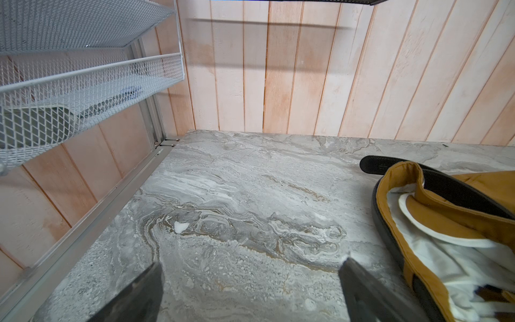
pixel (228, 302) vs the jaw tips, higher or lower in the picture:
lower
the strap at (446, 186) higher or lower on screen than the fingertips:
higher
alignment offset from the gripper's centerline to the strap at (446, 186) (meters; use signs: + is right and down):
(0.28, 0.05)
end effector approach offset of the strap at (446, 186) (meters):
0.16
